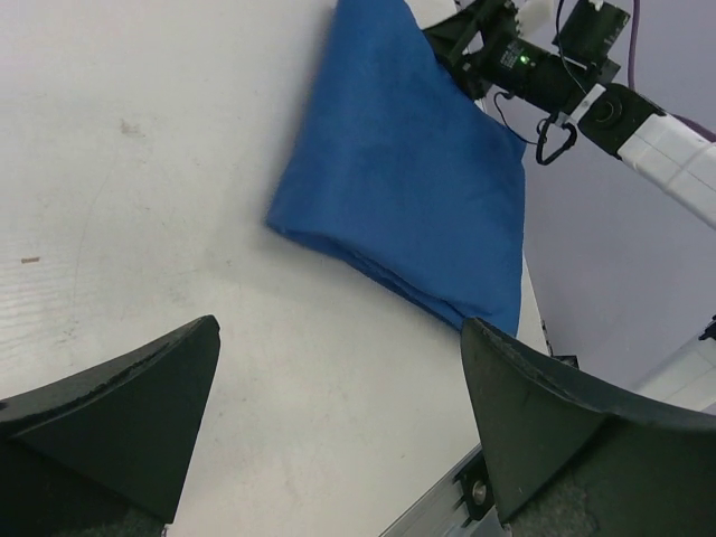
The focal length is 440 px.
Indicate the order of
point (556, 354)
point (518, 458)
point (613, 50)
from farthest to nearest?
1. point (556, 354)
2. point (613, 50)
3. point (518, 458)

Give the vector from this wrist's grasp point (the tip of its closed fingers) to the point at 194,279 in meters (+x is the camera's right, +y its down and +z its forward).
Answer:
(-0.131, -0.012, 0.221)

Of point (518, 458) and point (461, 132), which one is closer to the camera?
point (518, 458)

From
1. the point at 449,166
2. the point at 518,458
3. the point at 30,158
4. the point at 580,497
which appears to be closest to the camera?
the point at 580,497

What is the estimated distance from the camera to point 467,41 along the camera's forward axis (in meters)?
0.497

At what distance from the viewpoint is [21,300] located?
28.8 centimetres

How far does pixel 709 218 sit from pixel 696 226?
1.084ft

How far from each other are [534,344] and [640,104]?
439 millimetres

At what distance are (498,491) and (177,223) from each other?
0.331m

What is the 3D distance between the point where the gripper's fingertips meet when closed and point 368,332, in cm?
35.0

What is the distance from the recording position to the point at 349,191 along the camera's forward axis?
15.55 inches

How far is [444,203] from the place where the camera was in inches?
20.11

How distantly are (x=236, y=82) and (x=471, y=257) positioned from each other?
31.7cm

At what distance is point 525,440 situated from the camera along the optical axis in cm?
9.5

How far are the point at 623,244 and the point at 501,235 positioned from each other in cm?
32.6

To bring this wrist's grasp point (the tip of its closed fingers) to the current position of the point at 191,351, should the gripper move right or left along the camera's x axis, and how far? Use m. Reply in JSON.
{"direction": "left", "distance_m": 0.042}

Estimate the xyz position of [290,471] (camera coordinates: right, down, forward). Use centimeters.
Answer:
(-6.0, 18.1, 40.0)

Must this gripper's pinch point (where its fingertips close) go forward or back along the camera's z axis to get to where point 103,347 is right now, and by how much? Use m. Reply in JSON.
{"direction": "forward", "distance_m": 0.166}

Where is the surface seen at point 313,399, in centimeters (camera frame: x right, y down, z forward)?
(-4.1, 12.4, 43.0)

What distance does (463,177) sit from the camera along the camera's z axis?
21.53 inches

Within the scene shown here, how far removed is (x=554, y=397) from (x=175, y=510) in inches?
3.95

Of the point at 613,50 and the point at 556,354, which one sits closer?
the point at 613,50

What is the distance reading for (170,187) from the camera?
370 millimetres

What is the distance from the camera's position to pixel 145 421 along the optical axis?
0.099 metres

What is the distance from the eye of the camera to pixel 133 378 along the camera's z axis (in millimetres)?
93

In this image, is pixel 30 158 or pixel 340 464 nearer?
pixel 30 158

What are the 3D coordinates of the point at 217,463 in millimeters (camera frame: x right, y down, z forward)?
(-113, 155, 357)
